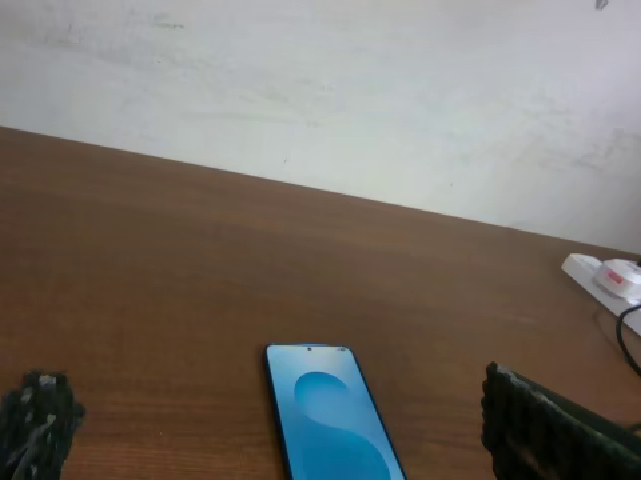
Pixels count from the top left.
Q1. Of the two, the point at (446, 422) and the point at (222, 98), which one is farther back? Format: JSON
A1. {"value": "point at (222, 98)"}

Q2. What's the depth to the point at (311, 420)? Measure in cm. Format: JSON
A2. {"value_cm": 29.0}

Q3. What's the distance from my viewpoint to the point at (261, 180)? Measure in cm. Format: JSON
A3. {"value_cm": 61.6}

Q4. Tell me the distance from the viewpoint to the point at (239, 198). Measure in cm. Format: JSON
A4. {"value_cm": 54.9}

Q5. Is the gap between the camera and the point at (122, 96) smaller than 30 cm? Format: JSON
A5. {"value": false}

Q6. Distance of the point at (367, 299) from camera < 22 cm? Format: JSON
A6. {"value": false}

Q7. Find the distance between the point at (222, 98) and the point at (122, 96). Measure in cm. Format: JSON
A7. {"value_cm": 12.7}

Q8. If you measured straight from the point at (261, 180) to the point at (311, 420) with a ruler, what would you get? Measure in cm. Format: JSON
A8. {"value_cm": 39.4}

